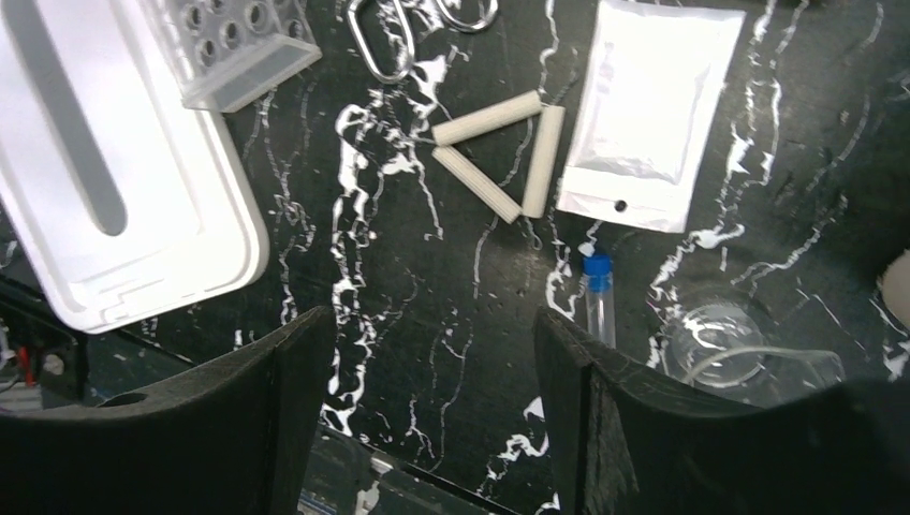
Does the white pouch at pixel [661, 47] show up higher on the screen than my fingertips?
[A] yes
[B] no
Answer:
A
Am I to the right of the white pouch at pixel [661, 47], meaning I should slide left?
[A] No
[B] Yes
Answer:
A
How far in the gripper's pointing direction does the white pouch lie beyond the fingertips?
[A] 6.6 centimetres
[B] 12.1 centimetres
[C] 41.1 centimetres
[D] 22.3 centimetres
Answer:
B
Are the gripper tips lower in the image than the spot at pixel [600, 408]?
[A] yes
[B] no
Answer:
B
